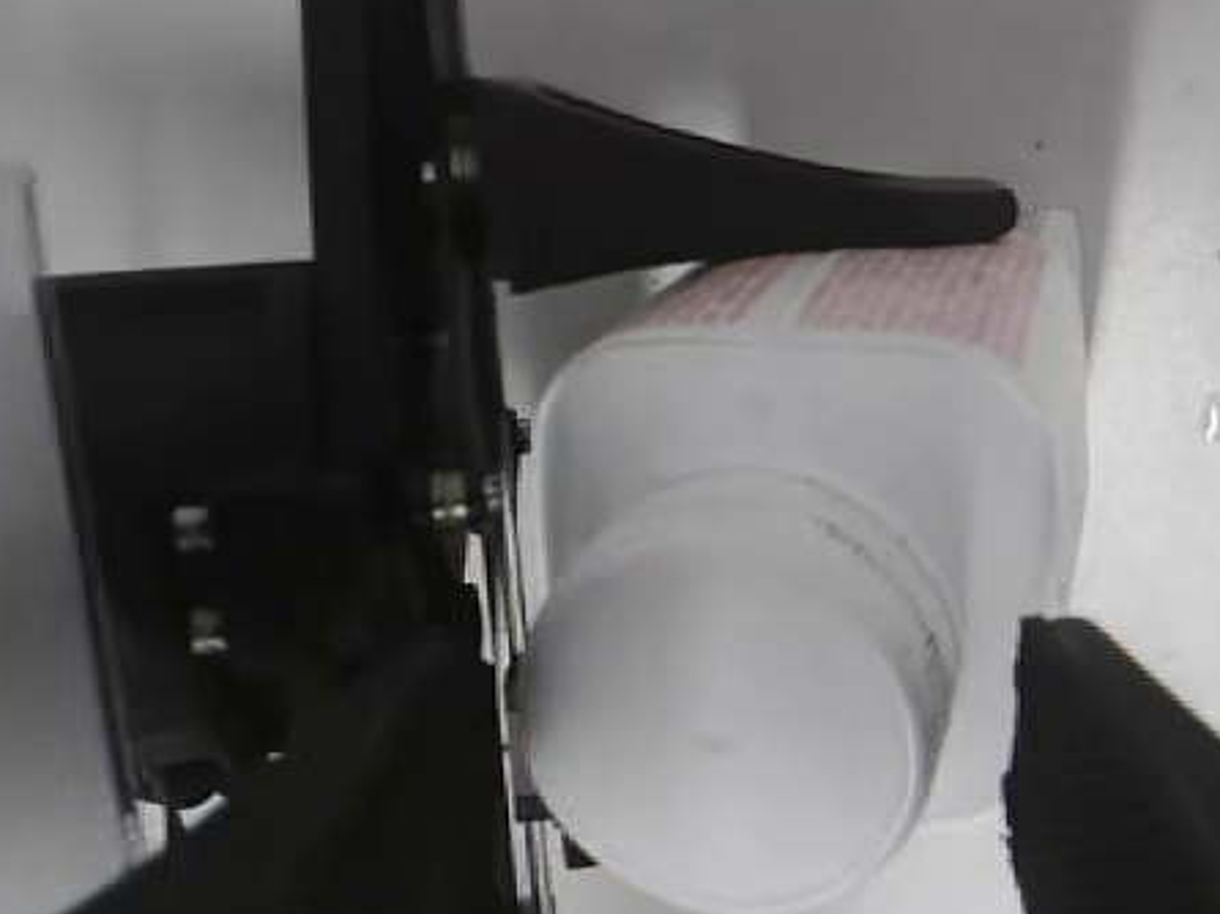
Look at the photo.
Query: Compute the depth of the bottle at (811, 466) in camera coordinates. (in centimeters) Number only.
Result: 11.8
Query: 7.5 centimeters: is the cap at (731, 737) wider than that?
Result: No
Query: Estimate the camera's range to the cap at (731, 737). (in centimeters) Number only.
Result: 10.9
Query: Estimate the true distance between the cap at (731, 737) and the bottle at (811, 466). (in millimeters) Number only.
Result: 24
